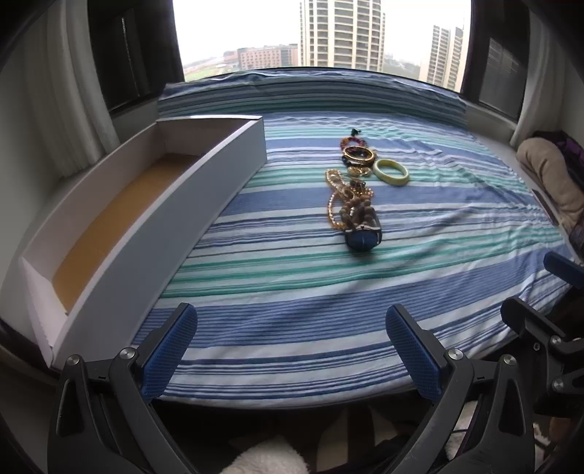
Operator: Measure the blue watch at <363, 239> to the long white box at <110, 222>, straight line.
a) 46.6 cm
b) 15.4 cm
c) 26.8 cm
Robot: a)
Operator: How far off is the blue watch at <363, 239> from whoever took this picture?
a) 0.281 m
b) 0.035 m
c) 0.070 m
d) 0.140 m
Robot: a)
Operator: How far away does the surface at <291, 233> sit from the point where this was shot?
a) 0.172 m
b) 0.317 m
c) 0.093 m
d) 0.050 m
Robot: b)
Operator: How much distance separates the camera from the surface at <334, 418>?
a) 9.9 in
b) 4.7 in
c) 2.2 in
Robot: a)
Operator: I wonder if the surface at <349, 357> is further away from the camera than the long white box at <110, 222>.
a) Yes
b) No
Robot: b)
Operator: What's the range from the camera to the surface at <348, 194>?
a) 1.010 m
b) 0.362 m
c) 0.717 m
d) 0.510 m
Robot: b)
